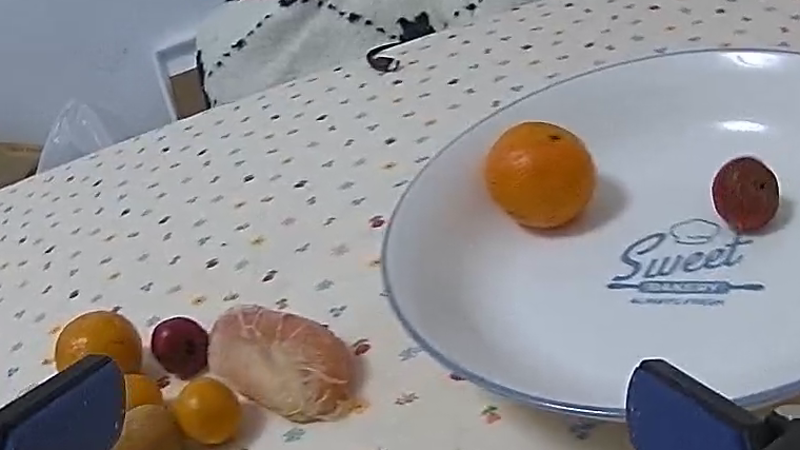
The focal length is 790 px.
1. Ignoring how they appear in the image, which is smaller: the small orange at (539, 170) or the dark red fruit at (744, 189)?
the dark red fruit
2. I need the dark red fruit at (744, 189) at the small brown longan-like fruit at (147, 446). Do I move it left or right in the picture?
left
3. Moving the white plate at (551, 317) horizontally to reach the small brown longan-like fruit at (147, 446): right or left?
left
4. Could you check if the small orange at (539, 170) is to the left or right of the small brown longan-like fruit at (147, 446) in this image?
right
